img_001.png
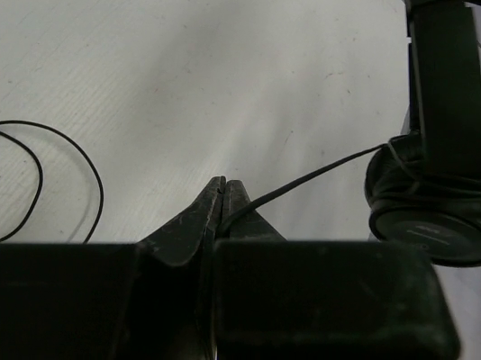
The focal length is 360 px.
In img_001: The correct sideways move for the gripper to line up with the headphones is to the right.
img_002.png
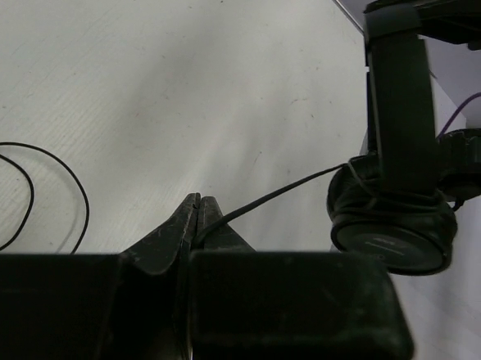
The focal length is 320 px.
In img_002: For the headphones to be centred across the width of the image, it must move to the left.
